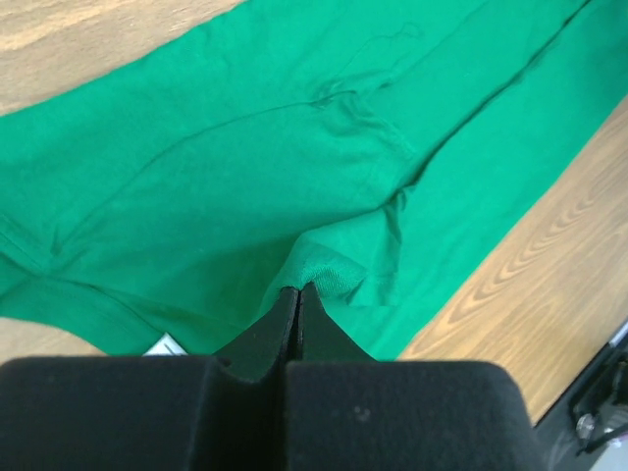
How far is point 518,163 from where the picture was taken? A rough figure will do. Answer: 36 centimeters
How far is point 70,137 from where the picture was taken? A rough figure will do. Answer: 19 centimeters
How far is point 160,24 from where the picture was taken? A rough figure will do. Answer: 21 centimeters
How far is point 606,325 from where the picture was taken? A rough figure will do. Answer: 48 centimeters
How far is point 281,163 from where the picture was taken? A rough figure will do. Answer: 24 centimeters
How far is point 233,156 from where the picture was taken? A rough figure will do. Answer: 23 centimeters
